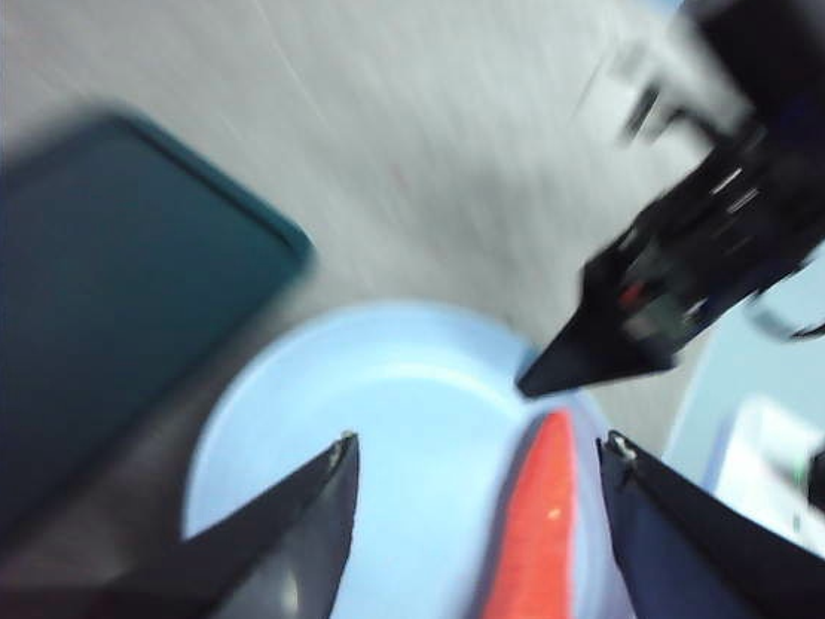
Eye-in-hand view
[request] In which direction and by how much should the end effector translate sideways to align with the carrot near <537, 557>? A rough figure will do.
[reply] 3 cm to the right to line up with the carrot near <537, 557>.
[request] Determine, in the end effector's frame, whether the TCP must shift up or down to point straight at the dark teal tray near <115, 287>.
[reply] In the gripper frame, pointing straight at the dark teal tray near <115, 287> requires the gripper to move down.
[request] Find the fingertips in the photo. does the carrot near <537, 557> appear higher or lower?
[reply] The carrot near <537, 557> is lower in the photo.
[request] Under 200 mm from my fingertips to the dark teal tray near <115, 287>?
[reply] No
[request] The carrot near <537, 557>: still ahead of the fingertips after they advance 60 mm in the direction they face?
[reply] Yes
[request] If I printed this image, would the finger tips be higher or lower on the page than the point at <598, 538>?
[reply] In the image, the finger tips appear higher than the point at <598, 538>.
